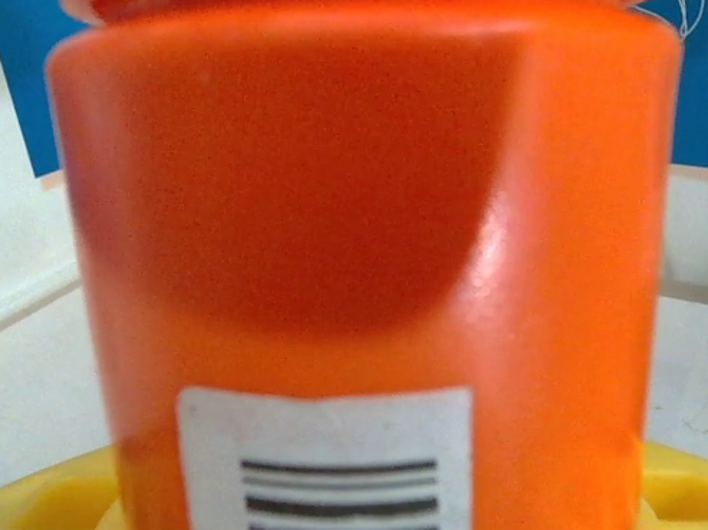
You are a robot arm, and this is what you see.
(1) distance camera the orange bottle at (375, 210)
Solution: 4.5 cm.
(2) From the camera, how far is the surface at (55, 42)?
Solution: 58.6 cm.
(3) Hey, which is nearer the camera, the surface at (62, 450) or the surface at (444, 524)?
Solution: The surface at (444, 524).
